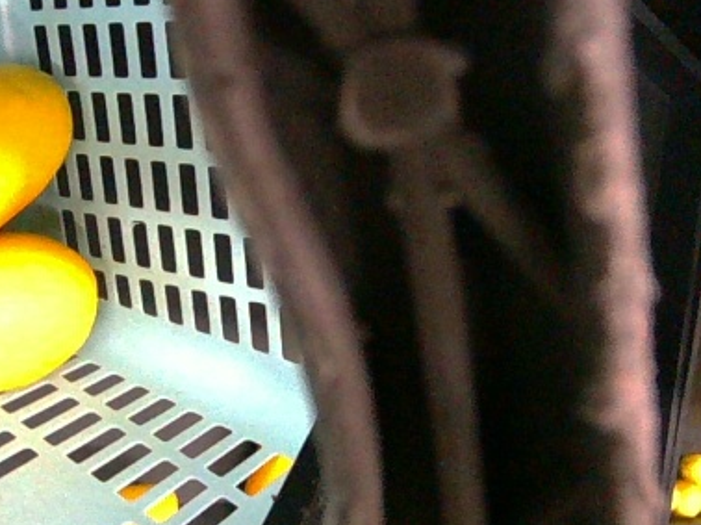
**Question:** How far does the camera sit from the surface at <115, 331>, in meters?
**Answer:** 0.328 meters

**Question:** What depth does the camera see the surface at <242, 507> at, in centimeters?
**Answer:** 24.0 centimeters

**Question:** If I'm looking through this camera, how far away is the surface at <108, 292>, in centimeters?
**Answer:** 33.2 centimeters

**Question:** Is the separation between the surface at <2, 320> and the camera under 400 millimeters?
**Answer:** Yes

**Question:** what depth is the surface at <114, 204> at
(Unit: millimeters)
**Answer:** 308 millimeters

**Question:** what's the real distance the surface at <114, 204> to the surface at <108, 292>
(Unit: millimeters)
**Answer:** 46 millimeters

